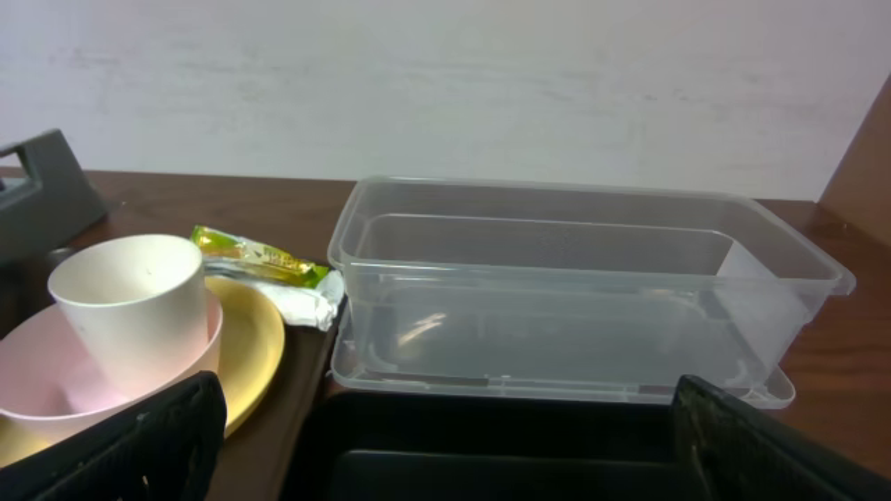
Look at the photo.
Question: To make more packing room between the gripper and the white cup, which direction should the white cup be pushed, as seen from the camera, right or left?
Answer: left

Question: Scanning the camera image from right to left, does the white cup show up later than the gripper?
Answer: yes

